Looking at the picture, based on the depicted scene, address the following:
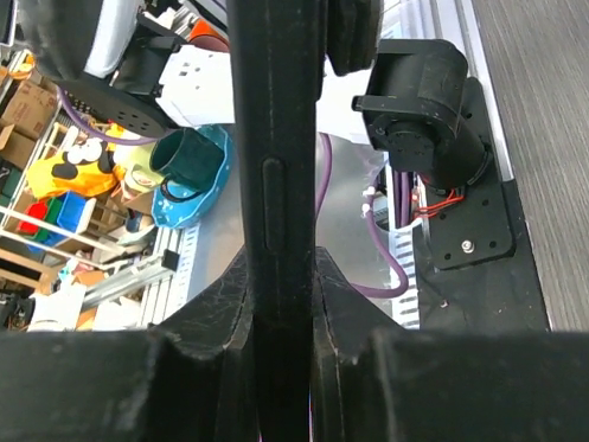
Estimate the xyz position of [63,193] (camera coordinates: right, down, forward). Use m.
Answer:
(-1.266, -0.150, 2.527)

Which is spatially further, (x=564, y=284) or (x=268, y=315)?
(x=564, y=284)

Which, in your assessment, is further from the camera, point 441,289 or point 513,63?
point 513,63

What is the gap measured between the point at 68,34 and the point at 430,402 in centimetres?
7.3

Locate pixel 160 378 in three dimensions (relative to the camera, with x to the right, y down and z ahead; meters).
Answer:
(-0.012, 0.014, 0.042)

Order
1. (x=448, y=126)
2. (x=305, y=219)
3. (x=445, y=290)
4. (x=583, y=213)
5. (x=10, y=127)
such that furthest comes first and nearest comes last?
(x=10, y=127) → (x=445, y=290) → (x=583, y=213) → (x=448, y=126) → (x=305, y=219)

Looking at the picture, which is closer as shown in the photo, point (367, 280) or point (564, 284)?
point (564, 284)

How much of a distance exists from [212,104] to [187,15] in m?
0.32

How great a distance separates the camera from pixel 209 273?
0.67 metres

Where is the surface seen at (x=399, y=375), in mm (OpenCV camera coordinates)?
(7, 11, 33)

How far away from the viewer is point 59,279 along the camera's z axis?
2755mm

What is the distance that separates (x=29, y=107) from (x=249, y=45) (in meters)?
3.96

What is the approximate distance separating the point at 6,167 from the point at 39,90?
2.312ft

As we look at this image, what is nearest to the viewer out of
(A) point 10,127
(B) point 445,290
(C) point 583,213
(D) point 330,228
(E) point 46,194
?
(C) point 583,213

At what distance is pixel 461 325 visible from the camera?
0.38m

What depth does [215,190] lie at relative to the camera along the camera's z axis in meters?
0.70

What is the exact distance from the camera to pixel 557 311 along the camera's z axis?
335mm

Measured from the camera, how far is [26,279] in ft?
10.02

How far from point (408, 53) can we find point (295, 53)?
312 mm

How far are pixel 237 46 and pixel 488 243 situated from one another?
1.203 feet

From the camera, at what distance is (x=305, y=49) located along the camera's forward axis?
60 millimetres

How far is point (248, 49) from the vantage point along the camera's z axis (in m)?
0.06

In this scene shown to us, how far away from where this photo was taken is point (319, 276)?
0.11 metres
